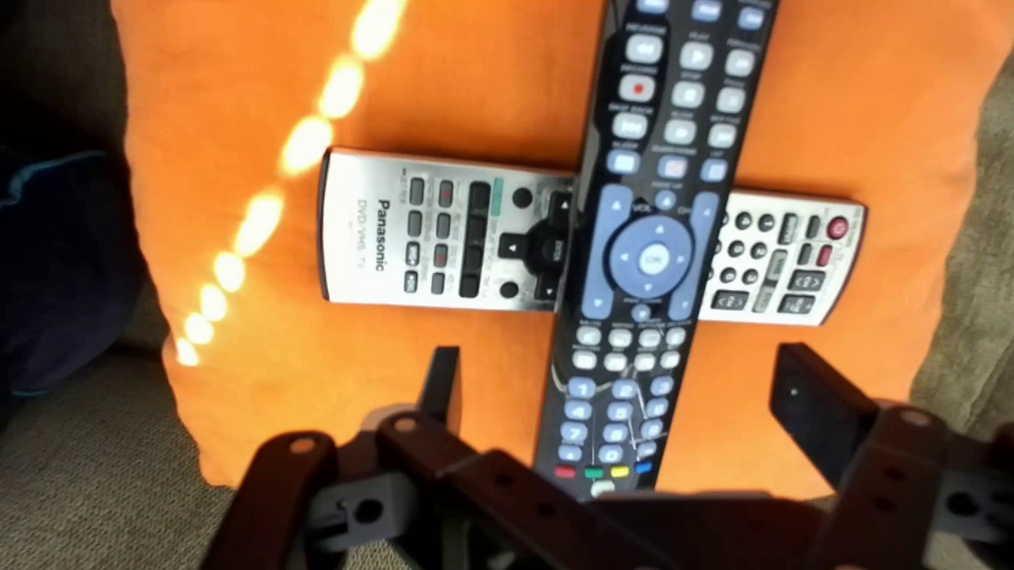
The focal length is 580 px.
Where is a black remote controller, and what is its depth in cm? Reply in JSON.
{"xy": [681, 56], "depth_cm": 14.0}
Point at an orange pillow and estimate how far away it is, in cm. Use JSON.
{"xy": [287, 361], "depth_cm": 23.3}
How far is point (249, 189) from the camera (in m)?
0.201
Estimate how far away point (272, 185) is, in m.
0.200
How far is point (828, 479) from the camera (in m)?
0.133
